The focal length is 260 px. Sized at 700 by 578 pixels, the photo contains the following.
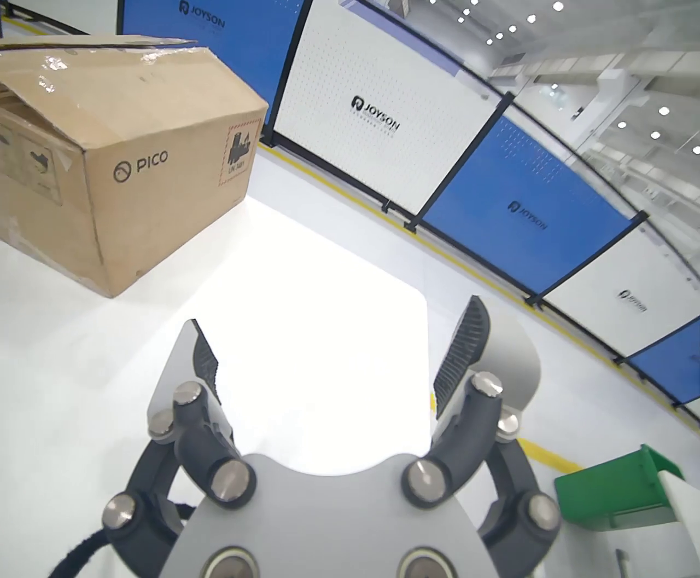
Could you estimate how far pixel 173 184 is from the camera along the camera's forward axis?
0.275 meters

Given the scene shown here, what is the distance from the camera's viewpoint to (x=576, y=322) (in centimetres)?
268.2

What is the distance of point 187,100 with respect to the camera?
270 mm

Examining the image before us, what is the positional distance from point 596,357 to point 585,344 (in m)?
0.151

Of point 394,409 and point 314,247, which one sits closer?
point 394,409

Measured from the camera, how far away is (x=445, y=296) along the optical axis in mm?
1931

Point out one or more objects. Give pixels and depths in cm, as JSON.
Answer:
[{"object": "box", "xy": [110, 159], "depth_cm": 19.1}, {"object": "green bin", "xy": [618, 495], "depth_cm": 98.9}]

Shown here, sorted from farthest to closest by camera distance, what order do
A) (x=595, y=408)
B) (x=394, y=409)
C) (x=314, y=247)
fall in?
(x=595, y=408), (x=314, y=247), (x=394, y=409)

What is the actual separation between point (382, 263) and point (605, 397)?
229.5cm

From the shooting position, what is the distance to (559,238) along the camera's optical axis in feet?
7.269

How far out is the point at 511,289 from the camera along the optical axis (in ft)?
8.538

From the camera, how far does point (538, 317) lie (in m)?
2.502

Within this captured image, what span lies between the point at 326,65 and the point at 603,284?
309.5cm

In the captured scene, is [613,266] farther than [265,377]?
Yes

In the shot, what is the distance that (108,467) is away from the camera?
19.5cm

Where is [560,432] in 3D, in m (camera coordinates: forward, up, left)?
(1.568, -0.860, -1.358)

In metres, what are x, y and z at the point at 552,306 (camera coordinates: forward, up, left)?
(2.643, -0.144, -2.171)

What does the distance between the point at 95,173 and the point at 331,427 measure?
0.316m
